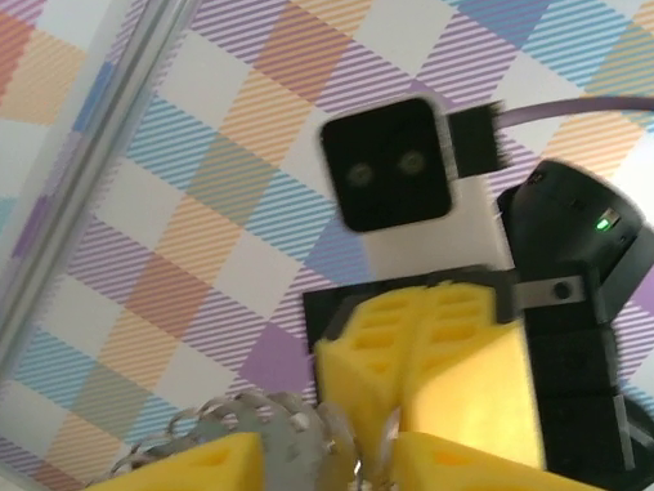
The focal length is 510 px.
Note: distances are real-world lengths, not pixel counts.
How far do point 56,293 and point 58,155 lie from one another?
19.5cm

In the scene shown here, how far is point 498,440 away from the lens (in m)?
0.103

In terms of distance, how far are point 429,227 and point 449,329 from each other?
75mm

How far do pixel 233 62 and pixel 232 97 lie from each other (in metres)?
0.041

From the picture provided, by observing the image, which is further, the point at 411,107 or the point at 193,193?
the point at 193,193

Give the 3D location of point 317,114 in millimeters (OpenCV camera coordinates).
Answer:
(-12, -159, 621)

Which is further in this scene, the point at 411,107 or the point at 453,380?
the point at 411,107

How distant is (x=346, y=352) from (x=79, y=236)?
628 millimetres

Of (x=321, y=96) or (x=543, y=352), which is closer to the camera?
(x=543, y=352)

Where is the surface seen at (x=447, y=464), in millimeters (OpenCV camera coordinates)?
(18, 33, 76)

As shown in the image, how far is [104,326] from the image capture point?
0.674 m

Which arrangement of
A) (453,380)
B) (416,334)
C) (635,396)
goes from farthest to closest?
1. (635,396)
2. (416,334)
3. (453,380)

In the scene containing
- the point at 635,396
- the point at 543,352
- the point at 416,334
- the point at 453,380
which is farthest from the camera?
the point at 635,396

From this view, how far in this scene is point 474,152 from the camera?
0.174 metres

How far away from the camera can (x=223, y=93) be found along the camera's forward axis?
24.57 inches

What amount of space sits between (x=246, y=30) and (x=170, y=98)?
0.406 feet

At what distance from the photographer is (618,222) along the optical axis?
0.220m

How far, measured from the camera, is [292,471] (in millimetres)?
99

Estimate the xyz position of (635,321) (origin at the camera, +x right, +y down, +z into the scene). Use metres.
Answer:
(0.390, 0.096, 0.632)

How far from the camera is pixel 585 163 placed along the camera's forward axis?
608mm

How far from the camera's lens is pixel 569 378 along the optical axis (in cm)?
16.0

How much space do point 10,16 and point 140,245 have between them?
12.01 inches

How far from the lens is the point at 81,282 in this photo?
0.667 meters
